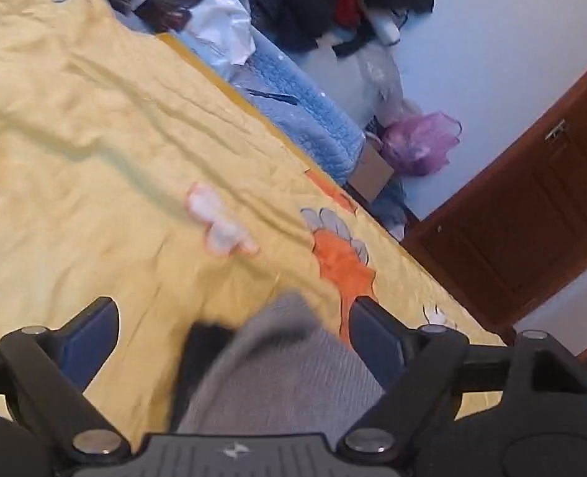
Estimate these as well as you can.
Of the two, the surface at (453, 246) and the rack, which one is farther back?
No rack in view.

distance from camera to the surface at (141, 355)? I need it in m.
About 0.223 m.

